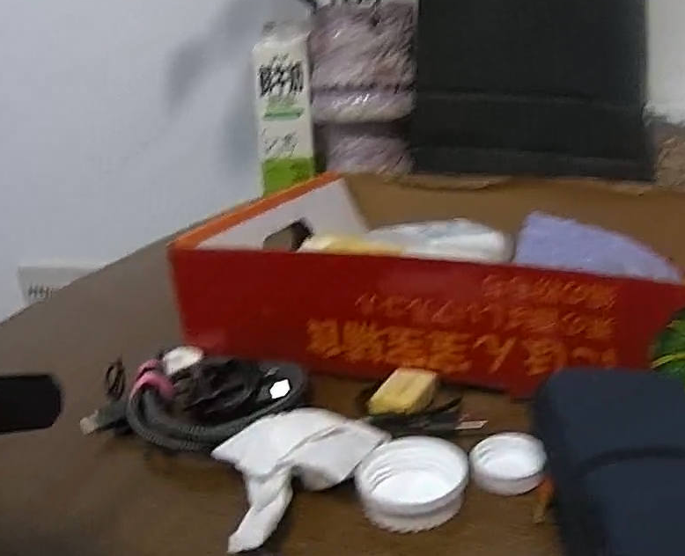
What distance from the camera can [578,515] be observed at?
192 millimetres

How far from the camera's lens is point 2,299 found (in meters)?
1.45

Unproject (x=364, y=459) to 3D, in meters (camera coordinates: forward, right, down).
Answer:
(0.245, 0.008, 0.070)

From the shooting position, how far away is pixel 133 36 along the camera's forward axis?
40.80 inches

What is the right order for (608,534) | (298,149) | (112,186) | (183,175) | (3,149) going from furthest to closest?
(3,149) > (112,186) > (183,175) > (298,149) > (608,534)

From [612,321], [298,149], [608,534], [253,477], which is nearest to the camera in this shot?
[608,534]

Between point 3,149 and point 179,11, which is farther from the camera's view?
point 3,149

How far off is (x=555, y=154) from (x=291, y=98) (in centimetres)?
34.1

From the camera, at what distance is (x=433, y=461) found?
0.24 meters

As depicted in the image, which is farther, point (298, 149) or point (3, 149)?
point (3, 149)

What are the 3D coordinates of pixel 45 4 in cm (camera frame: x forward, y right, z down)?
(111.0, -58.7, -55.3)

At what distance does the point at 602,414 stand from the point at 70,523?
0.736 ft

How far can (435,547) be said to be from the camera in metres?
0.22

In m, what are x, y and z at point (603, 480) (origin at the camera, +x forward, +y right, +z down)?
(0.186, 0.081, 0.062)

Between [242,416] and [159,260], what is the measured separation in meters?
0.36

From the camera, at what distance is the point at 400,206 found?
0.54m

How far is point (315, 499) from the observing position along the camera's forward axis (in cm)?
25.1

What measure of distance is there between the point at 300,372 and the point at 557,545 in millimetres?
158

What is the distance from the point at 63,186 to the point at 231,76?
46.8cm

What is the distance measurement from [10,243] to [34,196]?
0.17 meters

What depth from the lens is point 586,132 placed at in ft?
2.12

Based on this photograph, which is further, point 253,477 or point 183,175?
point 183,175

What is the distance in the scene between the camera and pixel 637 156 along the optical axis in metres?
0.63
